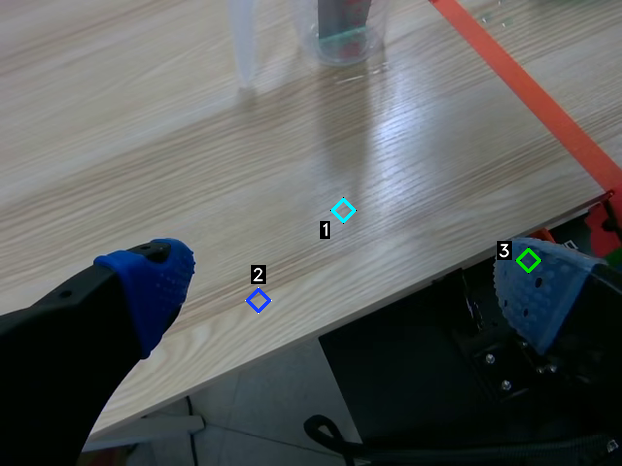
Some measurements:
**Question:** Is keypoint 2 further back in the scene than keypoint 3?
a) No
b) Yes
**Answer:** b

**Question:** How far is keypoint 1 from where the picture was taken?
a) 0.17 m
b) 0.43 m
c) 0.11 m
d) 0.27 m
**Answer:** d

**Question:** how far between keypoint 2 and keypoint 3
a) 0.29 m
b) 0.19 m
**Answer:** b

